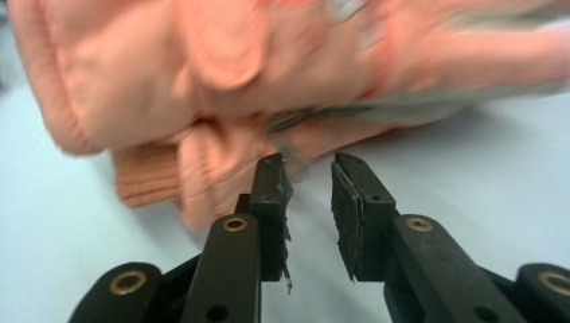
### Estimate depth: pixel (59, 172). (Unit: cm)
17.6 cm

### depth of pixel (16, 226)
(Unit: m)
0.162 m

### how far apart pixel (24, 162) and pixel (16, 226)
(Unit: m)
0.045 m

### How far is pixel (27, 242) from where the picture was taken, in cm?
15.6 cm

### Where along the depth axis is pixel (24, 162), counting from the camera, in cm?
18.4 cm

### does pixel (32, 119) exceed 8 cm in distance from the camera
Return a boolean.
true

